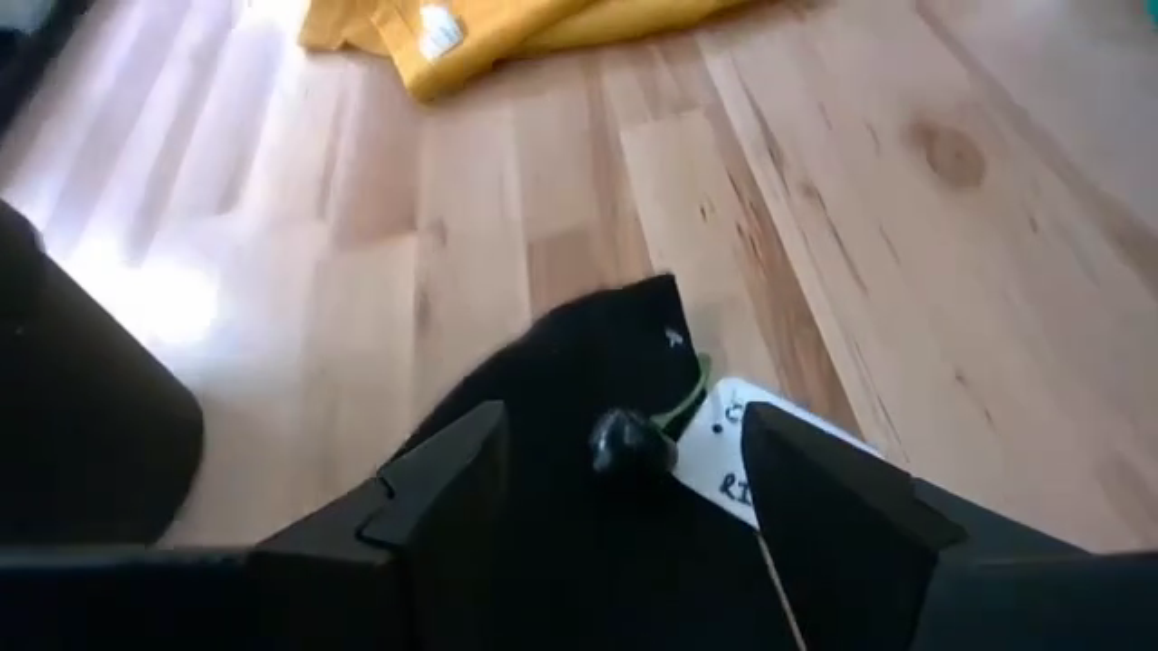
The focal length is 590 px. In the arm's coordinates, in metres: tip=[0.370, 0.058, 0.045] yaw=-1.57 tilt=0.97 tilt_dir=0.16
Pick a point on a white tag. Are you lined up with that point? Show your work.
White tag: at (710, 467)
Going straight down, the gripper lands at: (669, 518)
Offset right in the picture ≈ 0.012 m
Offset up in the picture ≈ 0.013 m
Picture right, in the arm's axes = (cos(yaw), sin(yaw)) = (cos(-1.57), sin(-1.57)) = (0.001, -1.000)
Picture up, in the arm's axes = (-sin(yaw), cos(yaw)) = (1.000, 0.001)
Move = offset right × picture right + offset up × picture up = 0.012 × (0.001, -1.000) + 0.013 × (1.000, 0.001) = (0.013, -0.012) m
Target = tip + move = (0.370, 0.058) + (0.013, -0.012) = (0.383, 0.046) m
Length of the move = √(0.013² + (-0.012)²) = 0.018 m
Lined up (within 0.02 m)? 0.018 < 0.02, so yes
